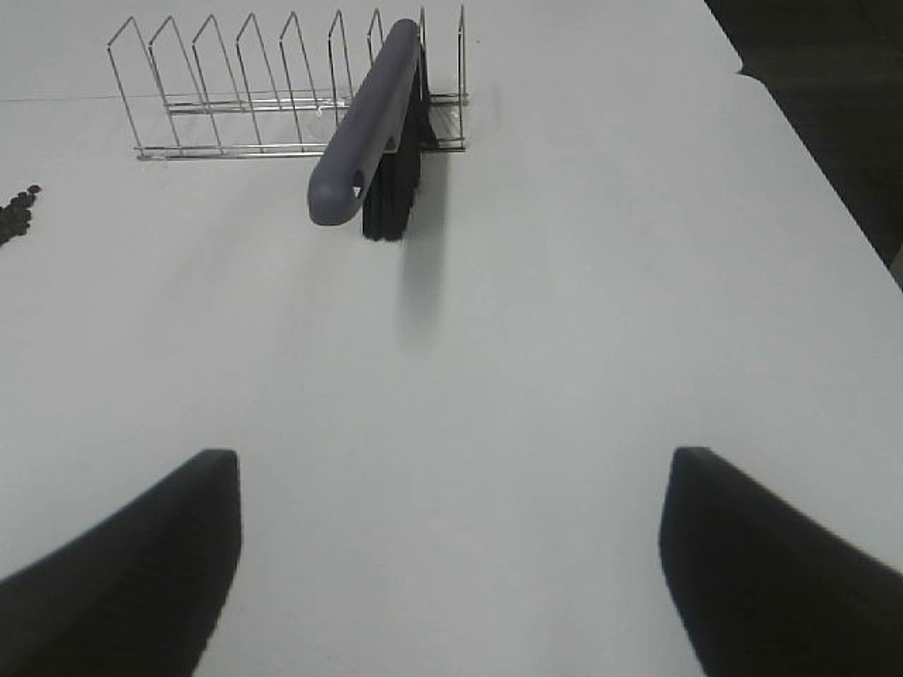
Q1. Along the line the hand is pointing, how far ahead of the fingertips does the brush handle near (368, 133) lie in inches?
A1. 14.1 inches

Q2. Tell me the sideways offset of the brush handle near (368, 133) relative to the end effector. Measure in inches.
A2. 1.8 inches left

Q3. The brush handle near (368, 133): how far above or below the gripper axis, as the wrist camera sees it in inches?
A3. 0.8 inches up

